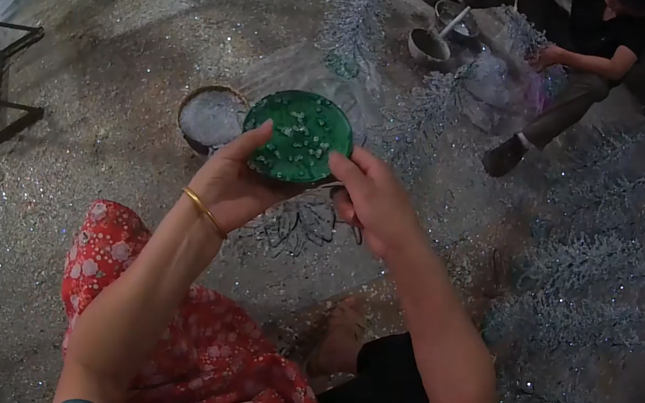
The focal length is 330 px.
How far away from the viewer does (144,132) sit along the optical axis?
0.79m

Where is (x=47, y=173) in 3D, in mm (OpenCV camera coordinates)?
(-769, -84, 677)

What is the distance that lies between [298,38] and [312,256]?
2.256ft

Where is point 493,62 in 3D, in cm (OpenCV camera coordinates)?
(72.6, -56.9, 113.6)

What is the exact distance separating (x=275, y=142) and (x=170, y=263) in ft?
0.52

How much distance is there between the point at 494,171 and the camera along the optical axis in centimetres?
99.1

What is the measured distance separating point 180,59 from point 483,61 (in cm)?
112.9

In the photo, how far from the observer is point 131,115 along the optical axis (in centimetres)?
78.8

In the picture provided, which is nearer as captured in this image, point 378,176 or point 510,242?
point 378,176

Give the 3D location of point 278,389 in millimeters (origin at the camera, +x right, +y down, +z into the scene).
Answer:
(-54, 262, 399)

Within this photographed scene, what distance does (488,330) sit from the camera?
2.704ft

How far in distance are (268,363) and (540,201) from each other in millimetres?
1085

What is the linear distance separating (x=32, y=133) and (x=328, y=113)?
94.6 centimetres

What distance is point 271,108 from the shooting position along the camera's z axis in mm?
339

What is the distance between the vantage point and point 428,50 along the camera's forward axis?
97.3 centimetres

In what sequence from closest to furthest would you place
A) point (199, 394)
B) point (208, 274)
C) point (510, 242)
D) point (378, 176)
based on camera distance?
point (378, 176)
point (199, 394)
point (208, 274)
point (510, 242)

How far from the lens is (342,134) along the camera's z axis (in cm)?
33.8

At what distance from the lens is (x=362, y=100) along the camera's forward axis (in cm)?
93.1

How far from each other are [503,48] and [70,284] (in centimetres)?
163.6

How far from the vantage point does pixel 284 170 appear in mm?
315

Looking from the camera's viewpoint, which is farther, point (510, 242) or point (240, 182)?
point (510, 242)

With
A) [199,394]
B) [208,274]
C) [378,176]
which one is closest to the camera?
[378,176]
